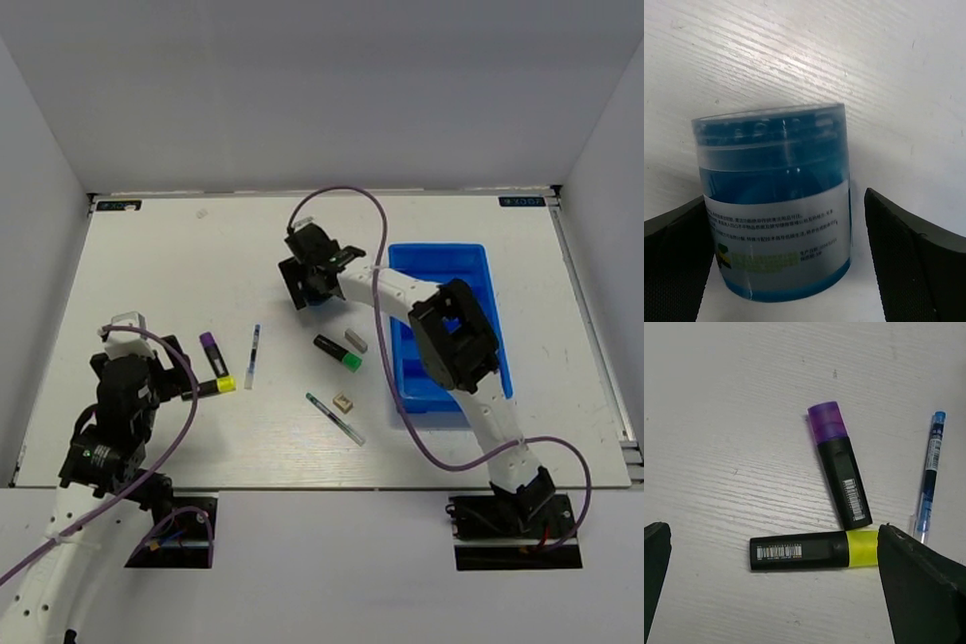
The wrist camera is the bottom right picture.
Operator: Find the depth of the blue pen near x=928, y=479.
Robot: 31.9 cm
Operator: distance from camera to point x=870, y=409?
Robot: 33.5 cm
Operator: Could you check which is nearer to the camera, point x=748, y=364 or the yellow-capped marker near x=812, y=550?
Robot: The yellow-capped marker near x=812, y=550
